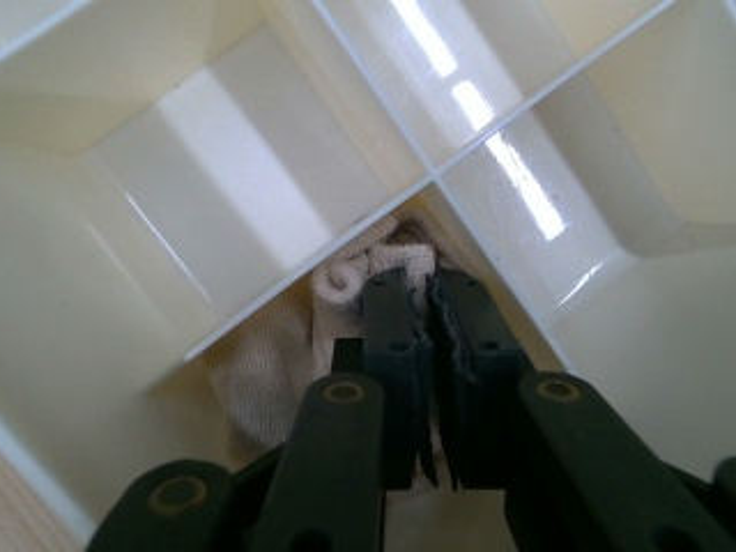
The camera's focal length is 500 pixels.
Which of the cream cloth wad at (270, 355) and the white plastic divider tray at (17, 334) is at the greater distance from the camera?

the cream cloth wad

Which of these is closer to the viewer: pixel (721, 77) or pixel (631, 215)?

pixel (721, 77)

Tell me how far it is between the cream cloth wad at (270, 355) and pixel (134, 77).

6.9 cm

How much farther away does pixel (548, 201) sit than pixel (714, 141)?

2.8 cm

